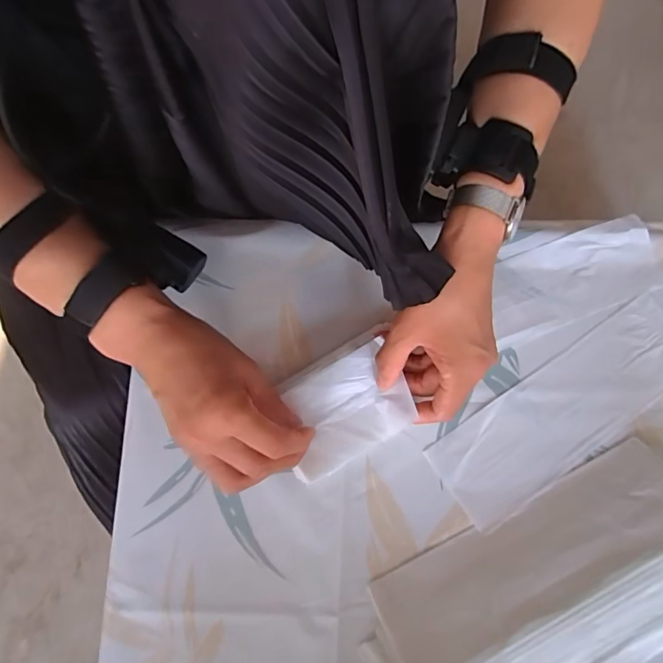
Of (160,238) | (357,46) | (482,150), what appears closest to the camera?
(357,46)

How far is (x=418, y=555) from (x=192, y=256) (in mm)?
293

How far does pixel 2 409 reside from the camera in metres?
0.895

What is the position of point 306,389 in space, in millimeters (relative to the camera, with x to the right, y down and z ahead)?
(-19, 50, 380)

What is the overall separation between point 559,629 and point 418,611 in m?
0.101

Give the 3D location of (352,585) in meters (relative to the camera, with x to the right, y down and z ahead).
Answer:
(0.017, 0.200, 0.348)

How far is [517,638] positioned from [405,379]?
0.203 m

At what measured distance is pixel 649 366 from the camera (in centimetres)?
39.2

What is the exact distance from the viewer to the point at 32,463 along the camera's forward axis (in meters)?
0.860

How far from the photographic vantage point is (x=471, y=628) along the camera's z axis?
31.2 cm

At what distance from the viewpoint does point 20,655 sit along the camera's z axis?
0.766 meters

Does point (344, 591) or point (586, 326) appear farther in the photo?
point (586, 326)

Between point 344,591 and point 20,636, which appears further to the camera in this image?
point 20,636

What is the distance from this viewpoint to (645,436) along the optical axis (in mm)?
367

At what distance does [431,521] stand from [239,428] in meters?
0.176

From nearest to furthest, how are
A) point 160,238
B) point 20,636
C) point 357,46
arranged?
1. point 357,46
2. point 160,238
3. point 20,636

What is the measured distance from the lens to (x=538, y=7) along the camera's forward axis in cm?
30.3

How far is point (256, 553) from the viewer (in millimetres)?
363

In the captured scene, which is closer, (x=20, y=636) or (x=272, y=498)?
(x=272, y=498)

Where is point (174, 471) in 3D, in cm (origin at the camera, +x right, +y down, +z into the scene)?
(-12.9, 11.9, 38.9)

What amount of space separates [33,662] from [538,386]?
2.999 ft

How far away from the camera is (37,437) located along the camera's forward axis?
87.0 centimetres

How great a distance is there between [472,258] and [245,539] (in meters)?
0.277
